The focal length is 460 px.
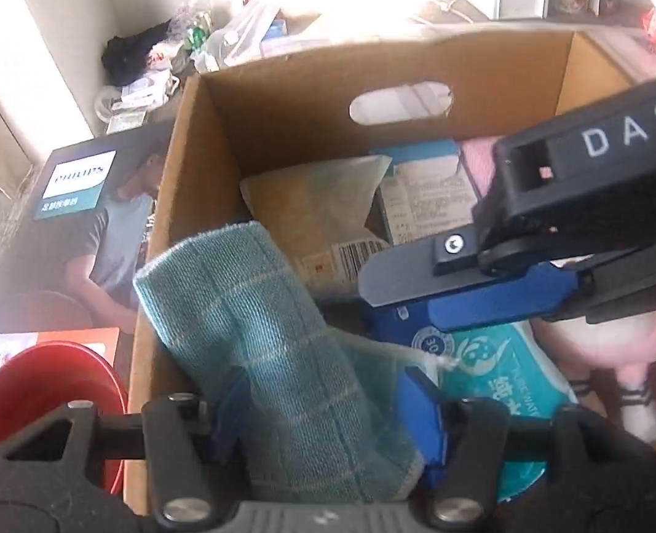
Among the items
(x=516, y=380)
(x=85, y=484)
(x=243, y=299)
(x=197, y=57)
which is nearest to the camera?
(x=85, y=484)

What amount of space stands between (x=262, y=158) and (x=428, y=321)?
19.0cm

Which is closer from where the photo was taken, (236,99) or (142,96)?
(236,99)

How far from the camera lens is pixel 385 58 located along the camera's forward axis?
0.30m

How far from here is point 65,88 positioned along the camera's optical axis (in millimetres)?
1157

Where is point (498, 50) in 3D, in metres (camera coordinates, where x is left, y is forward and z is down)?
(-0.125, 0.294, -0.159)

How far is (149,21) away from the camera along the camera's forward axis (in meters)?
1.54

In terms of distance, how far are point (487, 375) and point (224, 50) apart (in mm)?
1415

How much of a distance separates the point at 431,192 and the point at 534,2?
5.389ft

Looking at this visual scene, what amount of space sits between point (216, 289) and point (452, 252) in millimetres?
93

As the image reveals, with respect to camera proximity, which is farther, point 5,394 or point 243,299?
point 5,394

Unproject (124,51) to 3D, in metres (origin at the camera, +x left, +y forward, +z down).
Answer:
(0.732, 1.406, -0.777)

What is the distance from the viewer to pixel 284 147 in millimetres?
341

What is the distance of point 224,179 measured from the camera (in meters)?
0.30

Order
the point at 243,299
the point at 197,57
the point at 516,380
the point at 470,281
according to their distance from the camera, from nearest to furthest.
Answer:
the point at 470,281
the point at 243,299
the point at 516,380
the point at 197,57

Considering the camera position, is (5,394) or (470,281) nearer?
(470,281)

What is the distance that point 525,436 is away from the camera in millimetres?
87

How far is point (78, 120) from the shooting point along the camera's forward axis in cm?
125.2

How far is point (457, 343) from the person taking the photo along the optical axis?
220 millimetres

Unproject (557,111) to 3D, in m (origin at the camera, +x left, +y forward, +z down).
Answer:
(-0.187, 0.326, -0.127)

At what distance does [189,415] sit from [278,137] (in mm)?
272

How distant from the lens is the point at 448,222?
30.2 centimetres

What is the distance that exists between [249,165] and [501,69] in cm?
20.9
